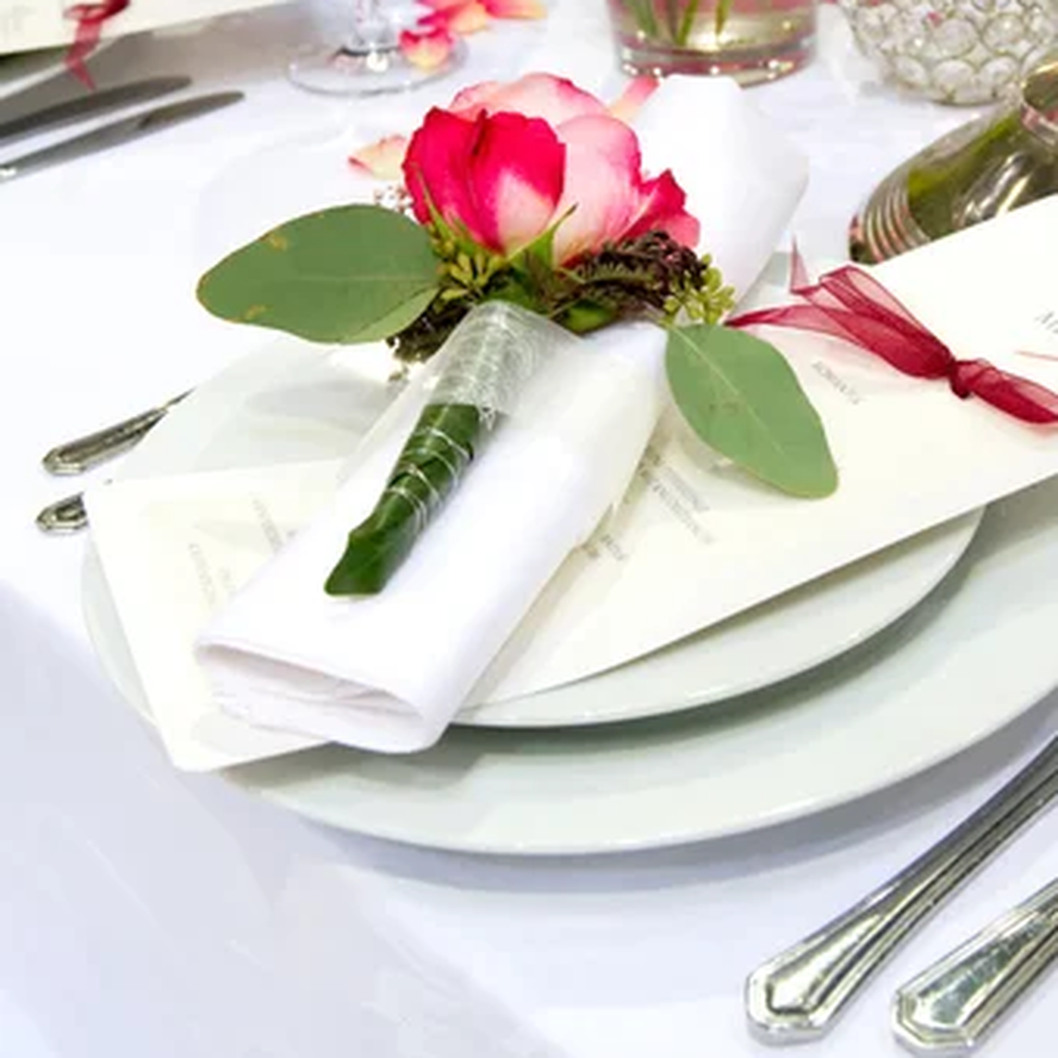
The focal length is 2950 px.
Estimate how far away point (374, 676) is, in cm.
67.1
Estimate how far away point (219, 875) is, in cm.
76.1
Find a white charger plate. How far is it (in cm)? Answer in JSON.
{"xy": [757, 739], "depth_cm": 70.5}
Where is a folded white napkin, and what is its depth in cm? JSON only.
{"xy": [508, 483], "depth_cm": 72.4}
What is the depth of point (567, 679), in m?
0.698
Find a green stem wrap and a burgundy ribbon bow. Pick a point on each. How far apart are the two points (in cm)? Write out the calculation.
Green stem wrap: at (446, 437), depth ≈ 72.7 cm
Burgundy ribbon bow: at (900, 340), depth ≈ 79.5 cm
Difference in the image plane ≈ 12.0 cm
Depth difference = 79.5 − 72.7 = 6.8 cm
Total distance = √(difference in the image plane² + depth difference²) = √(12.0² + 6.8²) = 13.8 cm
